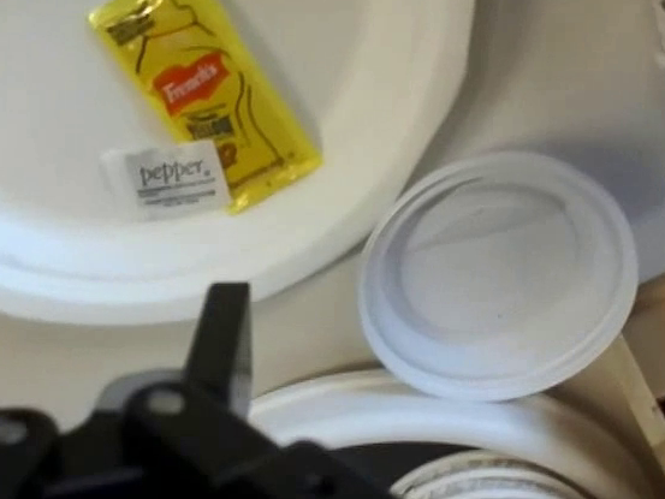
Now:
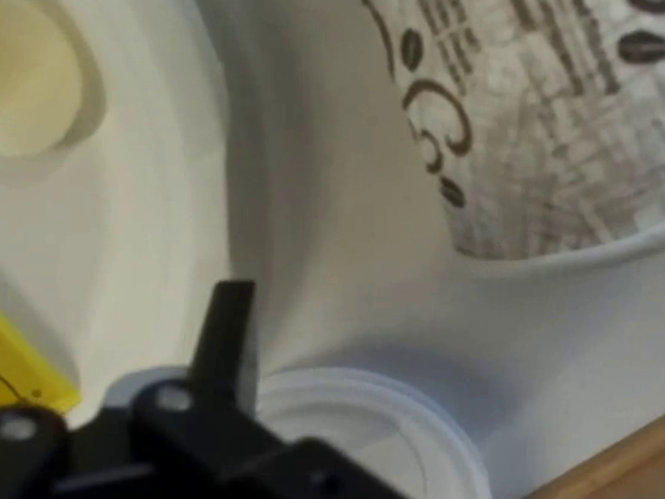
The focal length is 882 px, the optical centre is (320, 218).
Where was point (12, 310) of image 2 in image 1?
[281, 87]
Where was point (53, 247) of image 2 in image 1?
[320, 38]
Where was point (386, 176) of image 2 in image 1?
out of view
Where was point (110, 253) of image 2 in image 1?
[363, 46]
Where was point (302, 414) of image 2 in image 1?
[487, 191]
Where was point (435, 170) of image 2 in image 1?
out of view
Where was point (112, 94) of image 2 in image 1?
out of view
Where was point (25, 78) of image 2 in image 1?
out of view
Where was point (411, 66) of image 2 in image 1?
out of view
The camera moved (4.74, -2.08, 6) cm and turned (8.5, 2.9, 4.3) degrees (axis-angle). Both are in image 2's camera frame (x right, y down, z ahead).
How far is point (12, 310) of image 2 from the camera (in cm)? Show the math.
In image 1: (281, 87)
Lens distortion: small
Without the rotation = (281, 87) rotated by (-8.5, -2.9, -4.3) degrees = (232, 223)
Disparity in x = 232 − 12 = 220 px
Pixels from centre = 232 − 320 = -88 px
Depth = (focal length × move right − pixels from centre × move ahead) ÷ disparity = (882 × 4.74 − (-88) × 6) ÷ 220 = (4180.68 − (-528)) ÷ 220 = 4708.68 ÷ 220 = 21.4 cm
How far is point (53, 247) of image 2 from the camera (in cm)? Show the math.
In image 1: (320, 38)
Lens distortion: small
Without the rotation = (320, 38) rotated by (-8.5, -2.9, -4.3) degrees = (267, 173)
Disparity in x = 267 − 53 = 214 px
Pixels from centre = 267 − 320 = -53 px
Depth = (focal length × move right − pixels from centre × move ahead) ÷ disparity = (882 × 4.74 − (-53) × 6) ÷ 214 = (4180.68 − (-318)) ÷ 214 = 4498.68 ÷ 214 = 21.0 cm
